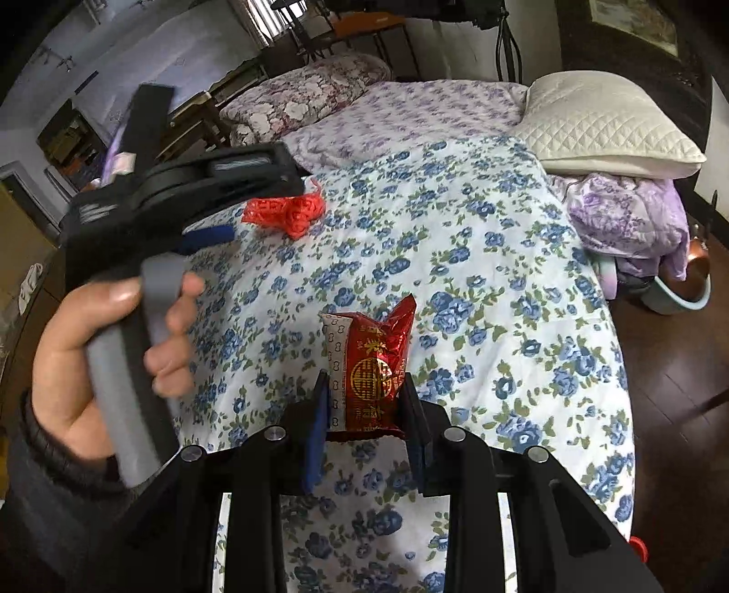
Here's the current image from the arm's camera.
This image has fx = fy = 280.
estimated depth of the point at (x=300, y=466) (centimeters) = 7
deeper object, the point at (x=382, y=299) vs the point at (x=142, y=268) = point at (x=382, y=299)
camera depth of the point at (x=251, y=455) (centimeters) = 6
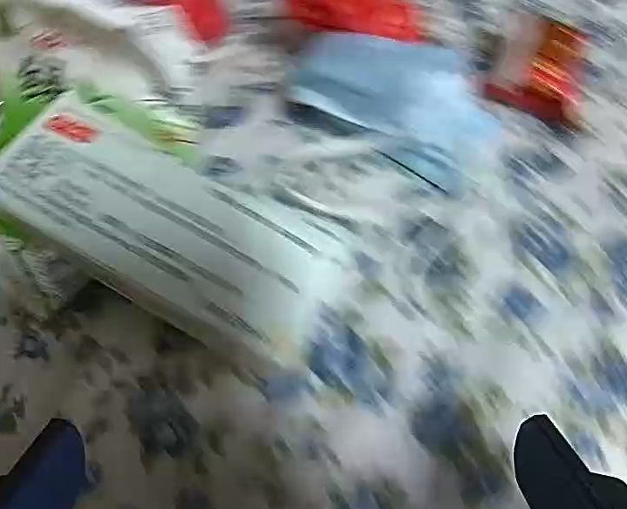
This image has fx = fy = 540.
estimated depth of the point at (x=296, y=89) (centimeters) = 18
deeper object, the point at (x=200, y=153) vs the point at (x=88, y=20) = point at (x=200, y=153)
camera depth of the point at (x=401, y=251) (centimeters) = 16
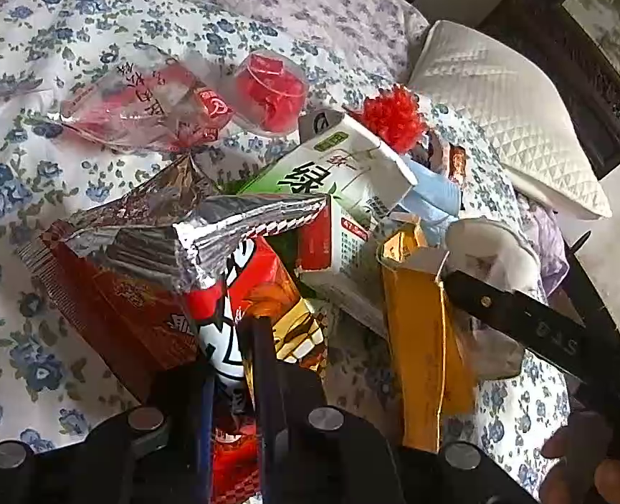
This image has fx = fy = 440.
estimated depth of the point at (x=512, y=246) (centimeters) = 23
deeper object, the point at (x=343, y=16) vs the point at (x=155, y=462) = point at (x=343, y=16)
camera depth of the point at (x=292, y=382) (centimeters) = 9
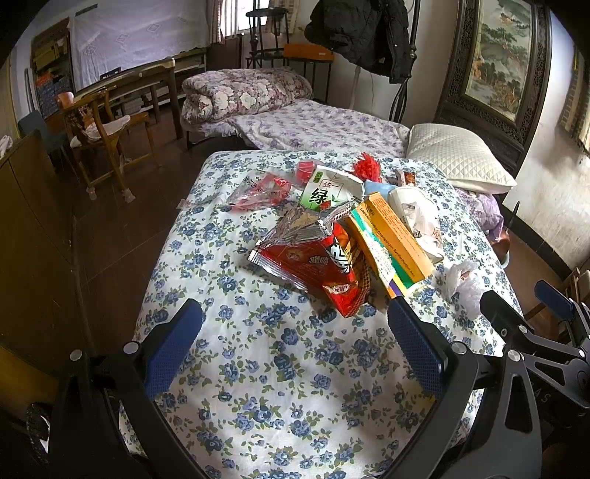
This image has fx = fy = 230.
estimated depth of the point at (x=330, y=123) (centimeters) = 112
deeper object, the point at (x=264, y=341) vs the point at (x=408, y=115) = point at (x=408, y=115)
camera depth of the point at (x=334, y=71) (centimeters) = 143
